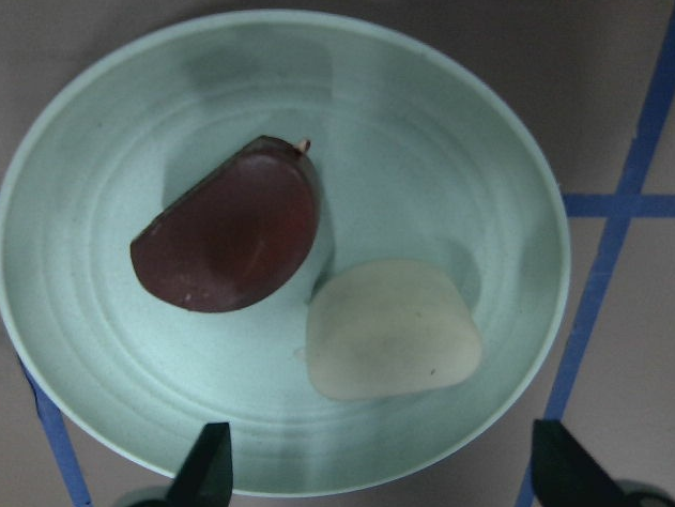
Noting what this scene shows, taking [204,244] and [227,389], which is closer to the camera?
[204,244]

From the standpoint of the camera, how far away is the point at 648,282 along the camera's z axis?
0.209m

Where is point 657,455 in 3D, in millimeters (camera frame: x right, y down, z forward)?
(174, 110, 266)

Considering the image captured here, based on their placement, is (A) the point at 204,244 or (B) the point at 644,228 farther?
(B) the point at 644,228

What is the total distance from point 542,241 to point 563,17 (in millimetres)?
73

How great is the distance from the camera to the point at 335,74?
15.3cm

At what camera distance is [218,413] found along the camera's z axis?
22.5cm

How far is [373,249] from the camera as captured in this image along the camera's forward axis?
19.2cm

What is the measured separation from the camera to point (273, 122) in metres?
0.165

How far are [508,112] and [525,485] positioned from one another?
21.9 centimetres

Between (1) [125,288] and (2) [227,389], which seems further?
(2) [227,389]

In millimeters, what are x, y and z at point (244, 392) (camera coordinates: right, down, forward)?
(-42, 62, 222)

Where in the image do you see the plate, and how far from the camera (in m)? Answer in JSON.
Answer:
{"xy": [423, 135], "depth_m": 0.168}

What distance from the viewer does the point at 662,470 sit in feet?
0.895

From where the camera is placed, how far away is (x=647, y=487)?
0.279m

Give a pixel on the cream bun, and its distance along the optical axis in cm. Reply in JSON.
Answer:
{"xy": [390, 331], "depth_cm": 16.3}

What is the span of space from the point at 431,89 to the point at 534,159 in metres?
0.038

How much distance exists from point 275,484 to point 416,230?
13.3 centimetres

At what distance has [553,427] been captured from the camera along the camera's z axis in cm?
13.7

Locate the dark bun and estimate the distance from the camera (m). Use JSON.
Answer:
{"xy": [230, 244], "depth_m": 0.145}
